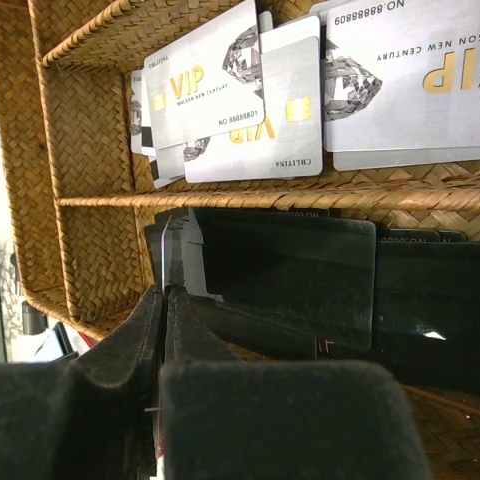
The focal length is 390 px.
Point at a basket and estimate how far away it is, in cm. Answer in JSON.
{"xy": [64, 55], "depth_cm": 22.0}
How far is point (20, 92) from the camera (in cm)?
32.4
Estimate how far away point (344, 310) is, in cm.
16.2
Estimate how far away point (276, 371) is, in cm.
3.3
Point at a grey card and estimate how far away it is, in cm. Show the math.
Pixel: (204, 80)
Edges: (197, 28), (213, 134)
Apparent size = sqrt((213 - 197)^2 + (134 - 28)^2) = 107 px
Real size ≈ 5.3 cm
Depth = focal length * real size / apparent size = 390 * 5.3 / 107 = 19.3 cm
